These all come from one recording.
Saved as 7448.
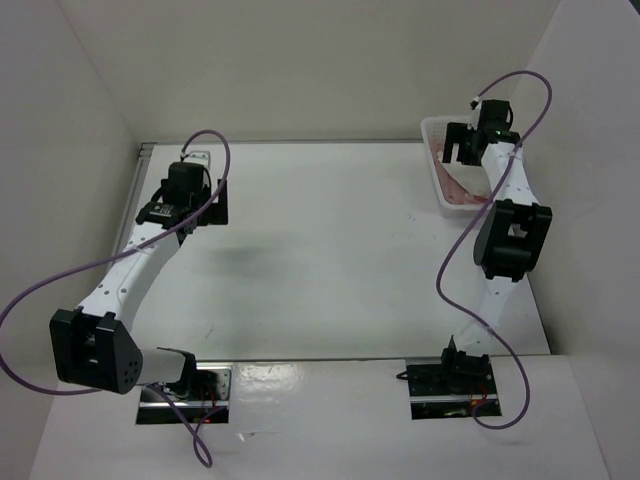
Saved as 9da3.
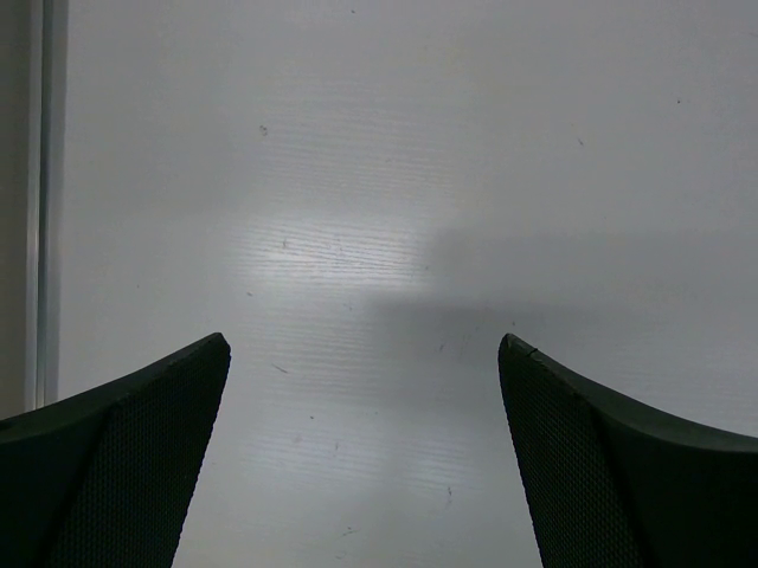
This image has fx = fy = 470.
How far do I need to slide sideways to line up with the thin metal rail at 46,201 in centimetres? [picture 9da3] 25.2 centimetres left
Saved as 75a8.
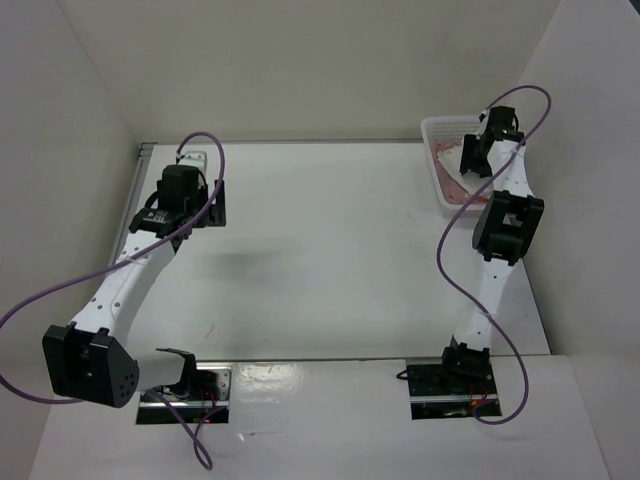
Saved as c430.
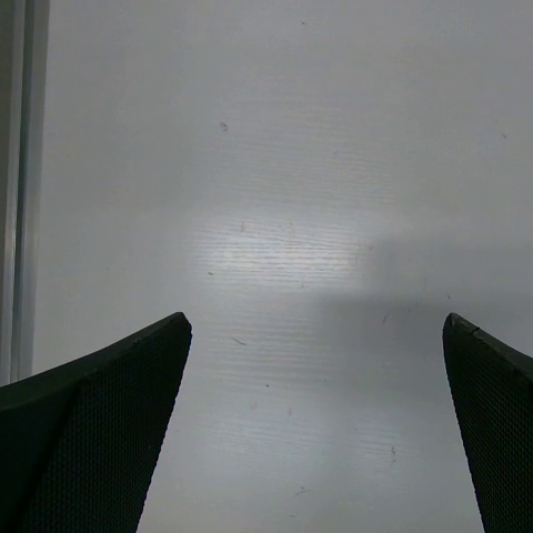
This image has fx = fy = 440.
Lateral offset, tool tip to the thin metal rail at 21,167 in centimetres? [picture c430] 26.1 centimetres left
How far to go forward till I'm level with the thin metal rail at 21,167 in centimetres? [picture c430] 21.9 centimetres
